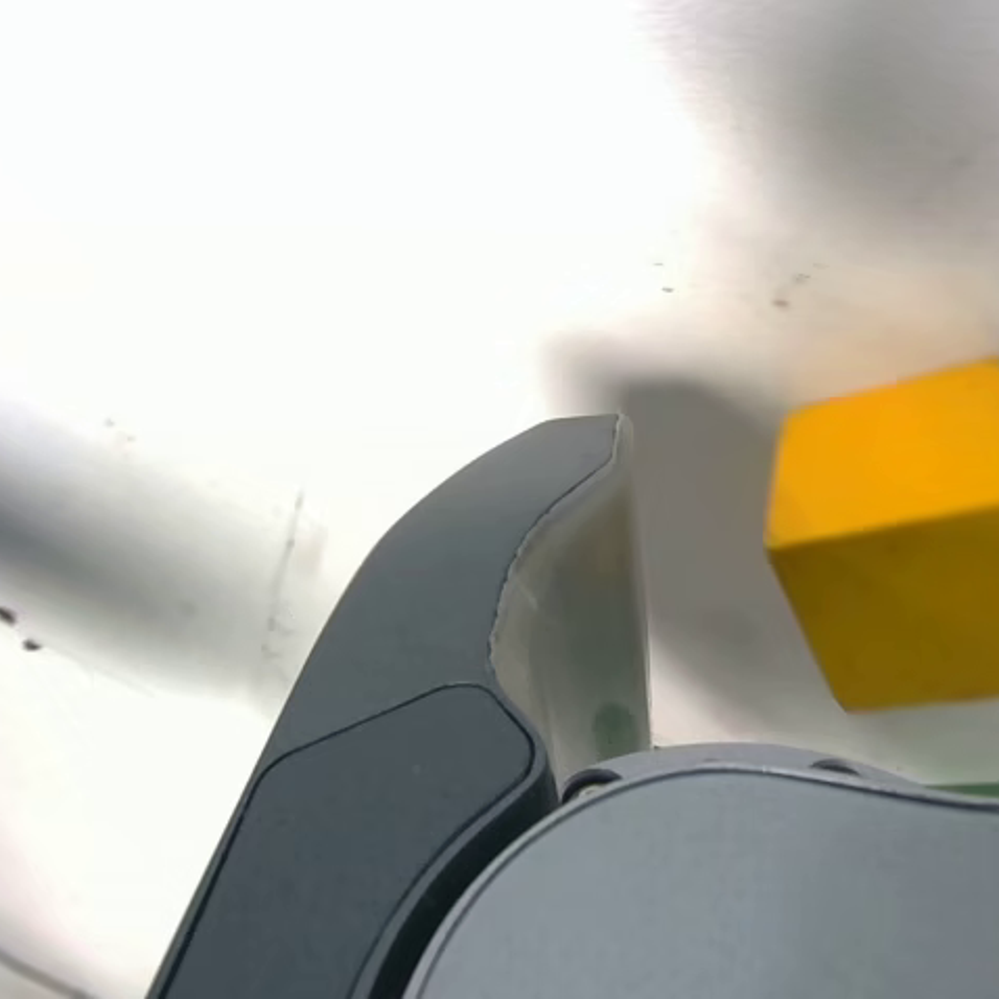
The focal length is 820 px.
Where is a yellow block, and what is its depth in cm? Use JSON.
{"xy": [910, 538], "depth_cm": 11.8}
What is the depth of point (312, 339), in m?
0.171
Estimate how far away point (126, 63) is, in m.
0.144
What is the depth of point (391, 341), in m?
0.167
